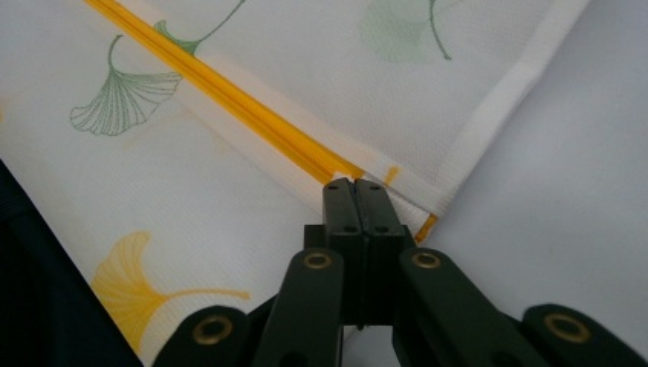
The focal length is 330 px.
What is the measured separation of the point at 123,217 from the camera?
0.14m

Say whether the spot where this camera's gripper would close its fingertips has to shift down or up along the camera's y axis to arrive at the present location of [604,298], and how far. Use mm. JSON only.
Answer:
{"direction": "down", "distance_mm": 29}

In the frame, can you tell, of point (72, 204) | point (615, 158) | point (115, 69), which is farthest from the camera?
point (115, 69)

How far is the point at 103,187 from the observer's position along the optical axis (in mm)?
143

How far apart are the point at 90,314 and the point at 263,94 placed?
112 millimetres

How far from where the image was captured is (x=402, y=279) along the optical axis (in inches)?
2.67

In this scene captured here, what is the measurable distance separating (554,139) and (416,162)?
0.06 metres

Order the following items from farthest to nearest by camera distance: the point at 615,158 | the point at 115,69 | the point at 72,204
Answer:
the point at 115,69, the point at 72,204, the point at 615,158

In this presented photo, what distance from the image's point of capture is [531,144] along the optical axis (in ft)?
0.41

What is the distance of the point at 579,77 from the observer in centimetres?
13.5

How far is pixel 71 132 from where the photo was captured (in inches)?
6.21

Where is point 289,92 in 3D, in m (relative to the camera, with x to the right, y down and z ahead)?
(-0.015, -0.041, 0.149)

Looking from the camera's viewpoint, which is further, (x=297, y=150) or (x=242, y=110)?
(x=242, y=110)

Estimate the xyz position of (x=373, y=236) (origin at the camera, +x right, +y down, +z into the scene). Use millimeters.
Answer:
(11, 12, 76)

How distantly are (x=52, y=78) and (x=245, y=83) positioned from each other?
10.8cm

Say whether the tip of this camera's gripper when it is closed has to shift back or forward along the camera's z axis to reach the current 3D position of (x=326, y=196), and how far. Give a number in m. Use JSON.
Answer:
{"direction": "back", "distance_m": 0.020}

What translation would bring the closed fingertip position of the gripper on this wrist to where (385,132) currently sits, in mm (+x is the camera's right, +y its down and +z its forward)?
(14, -25, 10)

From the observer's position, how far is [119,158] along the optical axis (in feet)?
0.49

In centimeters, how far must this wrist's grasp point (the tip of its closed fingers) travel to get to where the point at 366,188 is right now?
1.7

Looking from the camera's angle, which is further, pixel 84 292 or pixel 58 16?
pixel 58 16

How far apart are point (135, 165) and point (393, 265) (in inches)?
4.86

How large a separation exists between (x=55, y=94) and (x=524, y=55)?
219mm

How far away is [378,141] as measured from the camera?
116 millimetres

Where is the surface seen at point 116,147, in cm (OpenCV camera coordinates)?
(-9.4, -1.6, 15.1)

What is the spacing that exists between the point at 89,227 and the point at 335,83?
0.12 metres

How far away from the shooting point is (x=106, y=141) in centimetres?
15.3

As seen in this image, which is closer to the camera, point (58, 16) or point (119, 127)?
point (119, 127)
